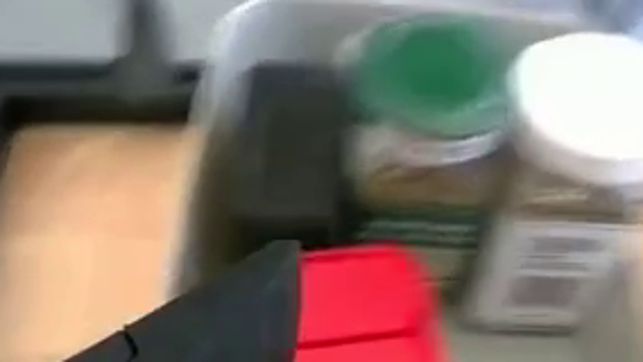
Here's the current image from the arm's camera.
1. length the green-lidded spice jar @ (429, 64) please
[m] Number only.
0.077
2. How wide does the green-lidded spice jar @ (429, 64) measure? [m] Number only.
0.042
